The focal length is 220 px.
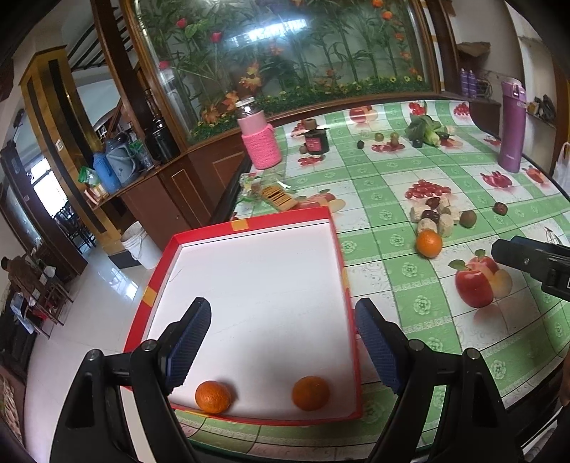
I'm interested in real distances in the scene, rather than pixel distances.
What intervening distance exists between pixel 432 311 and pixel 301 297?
0.473 ft

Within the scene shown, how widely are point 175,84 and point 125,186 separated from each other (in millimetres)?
775

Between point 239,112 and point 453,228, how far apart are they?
493 mm

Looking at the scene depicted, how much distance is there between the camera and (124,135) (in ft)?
3.996

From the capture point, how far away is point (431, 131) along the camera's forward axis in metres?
0.399

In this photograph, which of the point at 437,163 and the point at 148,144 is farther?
the point at 148,144

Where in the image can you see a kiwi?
[467, 217]

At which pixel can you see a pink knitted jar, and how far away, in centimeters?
(258, 137), 47.9 centimeters

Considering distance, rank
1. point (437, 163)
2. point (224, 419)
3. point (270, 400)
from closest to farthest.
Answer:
point (224, 419), point (270, 400), point (437, 163)

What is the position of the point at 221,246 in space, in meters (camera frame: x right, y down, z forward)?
(-0.095, 0.009, 0.332)

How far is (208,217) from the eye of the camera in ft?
5.194

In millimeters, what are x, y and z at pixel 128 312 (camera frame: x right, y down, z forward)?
(-1250, 576, 1385)

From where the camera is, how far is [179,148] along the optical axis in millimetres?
1258

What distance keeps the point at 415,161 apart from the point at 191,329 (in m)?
0.478

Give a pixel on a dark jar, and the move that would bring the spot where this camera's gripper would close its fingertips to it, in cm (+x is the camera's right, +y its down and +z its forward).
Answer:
[316, 139], offset (8.2, -28.2, 36.2)

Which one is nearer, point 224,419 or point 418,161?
point 224,419

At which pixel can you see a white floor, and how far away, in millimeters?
(107, 315), 1426 millimeters

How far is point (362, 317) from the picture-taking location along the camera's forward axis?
101 mm

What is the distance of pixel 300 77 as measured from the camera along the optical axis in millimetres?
1071

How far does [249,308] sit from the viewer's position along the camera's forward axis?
239 millimetres

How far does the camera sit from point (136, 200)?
4.280ft
